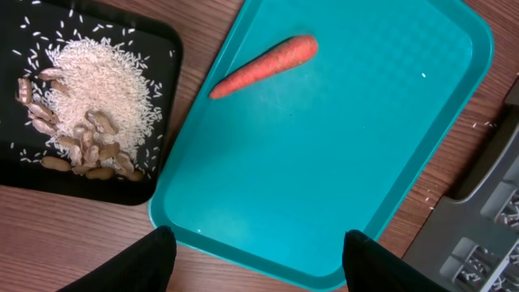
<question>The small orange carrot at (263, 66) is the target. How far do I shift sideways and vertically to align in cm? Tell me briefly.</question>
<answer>Needs 0.4 centimetres right and 2.6 centimetres up to point at the small orange carrot at (263, 66).</answer>
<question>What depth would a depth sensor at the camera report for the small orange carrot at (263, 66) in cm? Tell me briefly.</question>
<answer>Estimated at 27.8 centimetres.</answer>
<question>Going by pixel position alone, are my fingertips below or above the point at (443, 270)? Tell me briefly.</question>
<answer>The fingertips appear above the point at (443, 270) in the picture.</answer>
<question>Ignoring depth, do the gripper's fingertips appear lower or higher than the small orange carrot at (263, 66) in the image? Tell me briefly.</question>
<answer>The gripper's fingertips are lower in the image.</answer>
